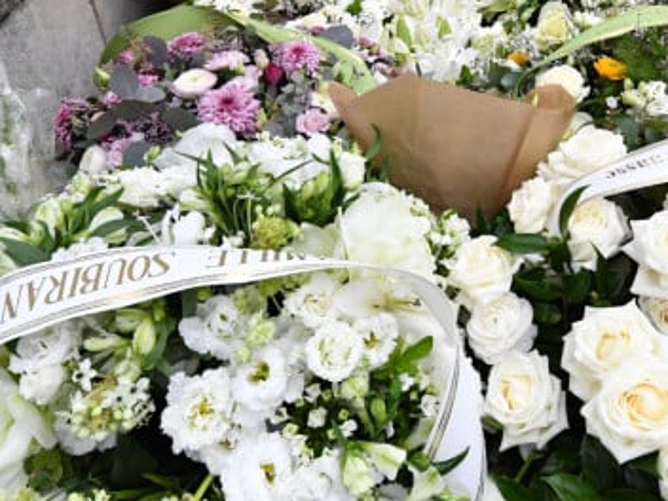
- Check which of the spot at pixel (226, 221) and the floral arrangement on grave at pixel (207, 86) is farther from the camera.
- the floral arrangement on grave at pixel (207, 86)
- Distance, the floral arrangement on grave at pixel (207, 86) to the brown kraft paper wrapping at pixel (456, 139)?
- approximately 36.7 centimetres
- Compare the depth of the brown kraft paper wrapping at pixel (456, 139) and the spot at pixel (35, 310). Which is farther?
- the brown kraft paper wrapping at pixel (456, 139)
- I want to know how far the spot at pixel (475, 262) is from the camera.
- approximately 93.0 centimetres
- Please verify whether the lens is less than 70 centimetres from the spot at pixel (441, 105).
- no
